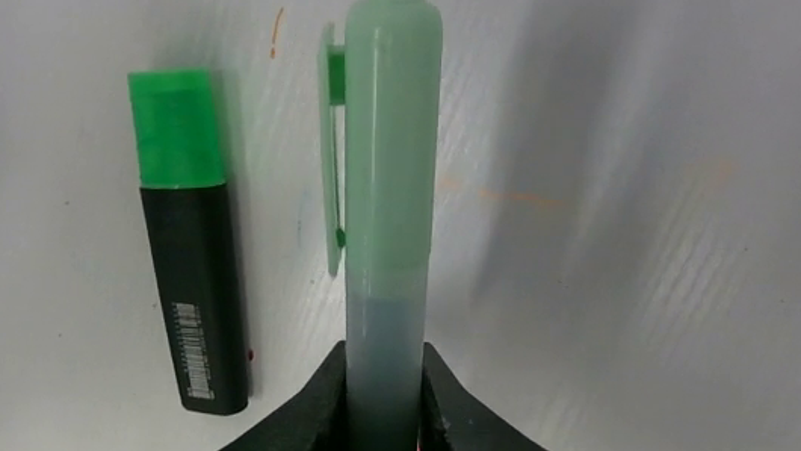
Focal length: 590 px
(1) Is 2.1 inches more than the distance from the fingertips to the pale green translucent marker?
Solution: no
